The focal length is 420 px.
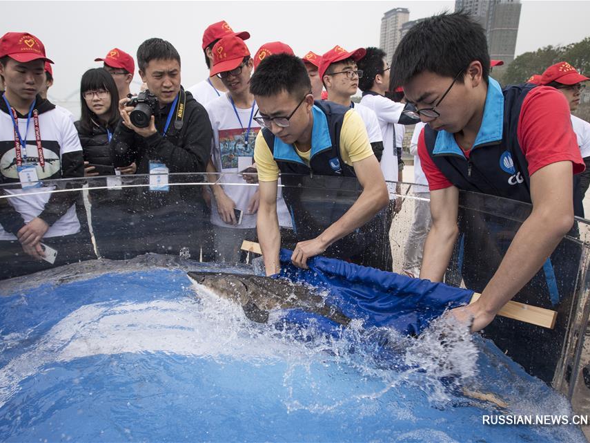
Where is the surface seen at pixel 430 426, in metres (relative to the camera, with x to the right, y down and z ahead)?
(0.48, 0.72, 1.48)

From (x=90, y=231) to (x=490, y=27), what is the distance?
2390 centimetres

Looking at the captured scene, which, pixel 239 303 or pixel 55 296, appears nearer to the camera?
pixel 239 303

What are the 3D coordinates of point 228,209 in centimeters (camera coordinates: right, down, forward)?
(-44, -8, 279)

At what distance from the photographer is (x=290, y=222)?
263 cm

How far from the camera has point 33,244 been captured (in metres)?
2.58

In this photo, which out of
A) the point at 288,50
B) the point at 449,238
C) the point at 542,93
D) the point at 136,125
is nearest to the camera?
the point at 542,93

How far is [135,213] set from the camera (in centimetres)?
279

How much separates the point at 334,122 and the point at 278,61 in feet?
1.33

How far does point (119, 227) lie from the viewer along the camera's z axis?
9.15ft

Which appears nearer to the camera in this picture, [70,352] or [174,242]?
[70,352]

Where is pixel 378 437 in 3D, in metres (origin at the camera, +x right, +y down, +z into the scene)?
(0.29, 0.74, 1.44)

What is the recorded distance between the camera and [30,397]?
1.67 m

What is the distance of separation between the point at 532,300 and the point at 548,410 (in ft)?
1.32

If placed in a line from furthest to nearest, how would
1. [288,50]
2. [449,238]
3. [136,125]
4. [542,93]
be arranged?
1. [288,50]
2. [136,125]
3. [449,238]
4. [542,93]

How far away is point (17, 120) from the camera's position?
255 centimetres

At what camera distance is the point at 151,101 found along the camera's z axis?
2535 mm

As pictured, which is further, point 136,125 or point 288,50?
point 288,50

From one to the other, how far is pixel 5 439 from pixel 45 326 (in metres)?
0.80

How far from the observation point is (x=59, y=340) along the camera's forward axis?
205 centimetres

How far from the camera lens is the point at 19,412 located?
1.59 meters

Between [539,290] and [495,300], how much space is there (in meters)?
0.35

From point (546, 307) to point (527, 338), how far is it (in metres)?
0.16
